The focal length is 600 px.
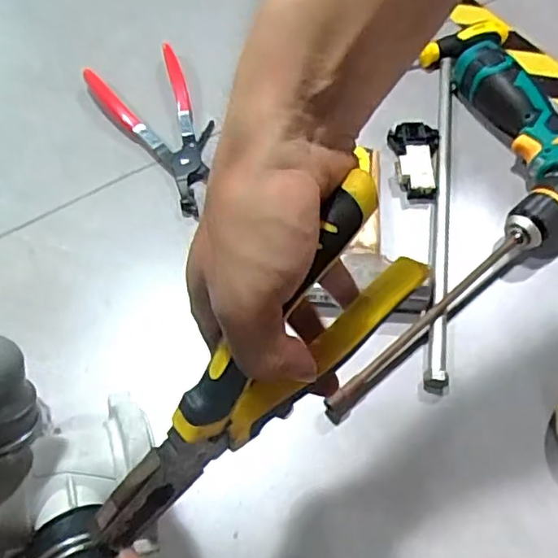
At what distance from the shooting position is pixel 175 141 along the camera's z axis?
589 millimetres

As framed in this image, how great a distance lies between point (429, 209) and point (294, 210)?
383 mm

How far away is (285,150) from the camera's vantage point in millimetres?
202

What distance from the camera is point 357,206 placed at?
0.745ft

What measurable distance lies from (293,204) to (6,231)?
0.44m

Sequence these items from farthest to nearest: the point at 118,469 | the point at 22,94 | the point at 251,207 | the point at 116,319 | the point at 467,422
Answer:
the point at 22,94 → the point at 116,319 → the point at 467,422 → the point at 118,469 → the point at 251,207

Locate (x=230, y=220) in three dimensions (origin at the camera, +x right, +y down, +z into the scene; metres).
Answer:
(-0.016, -0.020, 0.201)

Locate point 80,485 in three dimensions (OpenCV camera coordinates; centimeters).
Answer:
(-9.9, 10.2, 29.6)

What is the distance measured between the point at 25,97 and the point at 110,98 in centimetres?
10.3

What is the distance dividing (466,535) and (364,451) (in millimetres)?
91

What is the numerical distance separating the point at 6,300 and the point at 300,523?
1.027 ft

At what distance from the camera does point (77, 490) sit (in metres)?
0.29

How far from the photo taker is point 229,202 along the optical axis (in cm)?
20.2

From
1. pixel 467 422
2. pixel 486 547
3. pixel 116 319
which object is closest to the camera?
pixel 486 547

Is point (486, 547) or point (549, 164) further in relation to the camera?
point (549, 164)

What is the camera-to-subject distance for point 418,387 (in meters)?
0.47

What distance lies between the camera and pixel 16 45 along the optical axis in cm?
67.6

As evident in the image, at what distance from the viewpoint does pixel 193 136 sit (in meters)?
0.59

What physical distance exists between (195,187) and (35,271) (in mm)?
162

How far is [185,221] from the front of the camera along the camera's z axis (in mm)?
551

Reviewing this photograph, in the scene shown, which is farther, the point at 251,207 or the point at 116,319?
the point at 116,319

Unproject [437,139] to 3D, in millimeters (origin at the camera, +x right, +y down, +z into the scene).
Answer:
(156, -138, 588)
